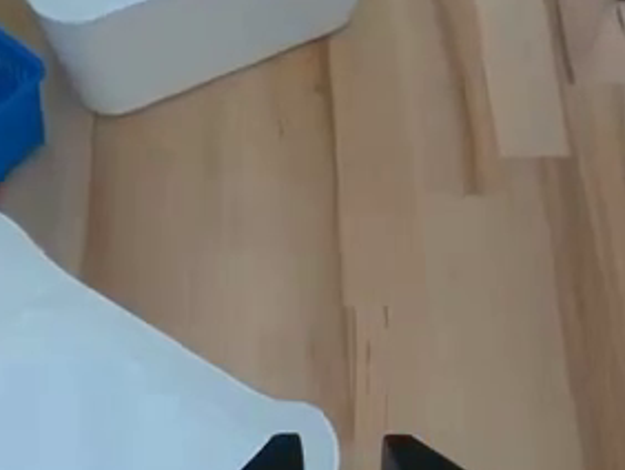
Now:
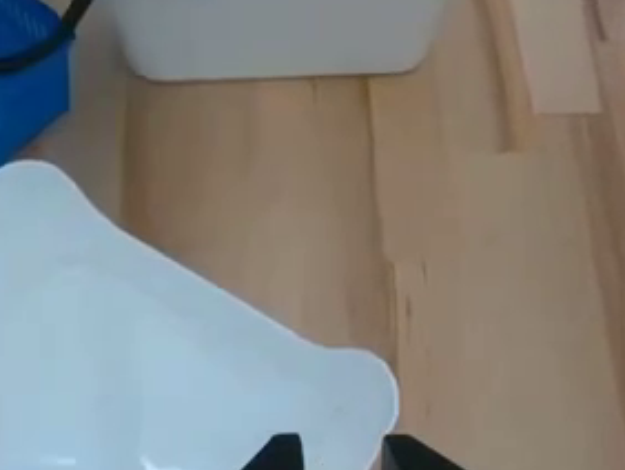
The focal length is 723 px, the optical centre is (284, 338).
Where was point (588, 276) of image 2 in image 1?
[549, 320]
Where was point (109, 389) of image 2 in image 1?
[64, 432]
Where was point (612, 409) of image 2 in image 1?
[571, 456]
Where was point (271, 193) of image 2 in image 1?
[233, 235]
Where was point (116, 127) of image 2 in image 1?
[81, 167]
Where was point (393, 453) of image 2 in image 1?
on the gripper
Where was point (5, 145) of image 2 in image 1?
out of view
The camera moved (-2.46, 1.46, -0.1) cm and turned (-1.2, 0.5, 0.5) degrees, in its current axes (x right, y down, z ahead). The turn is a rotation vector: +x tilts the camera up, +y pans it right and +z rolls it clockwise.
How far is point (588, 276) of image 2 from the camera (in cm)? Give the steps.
Match in image 1: (549, 320)
Lens distortion: small
Without the rotation = (549, 320) rotated by (1.2, -0.5, -0.5) degrees = (542, 303)
Shift in x = 542 - 588 = -46 px
Pixels from centre = 542 - 284 = 258 px
Depth = (focal length * move right - pixels from centre * move ahead) / shift = (723 * (-2.46) - 258 * (-0.1)) / (-46) = (-1778.58 - (-25.8)) / (-46) = -1752.78 / (-46) = 38.1 cm
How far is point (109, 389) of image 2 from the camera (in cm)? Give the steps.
Match in image 1: (64, 432)
Lens distortion: small
Without the rotation = (64, 432) rotated by (1.2, -0.5, -0.5) degrees = (58, 419)
Shift in x = 58 - 109 = -51 px
Pixels from centre = 58 - 284 = -226 px
Depth = (focal length * move right - pixels from centre * move ahead) / shift = (723 * (-2.46) - (-226) * (-0.1)) / (-51) = (-1778.58 - 22.6) / (-51) = -1801.18 / (-51) = 35.3 cm
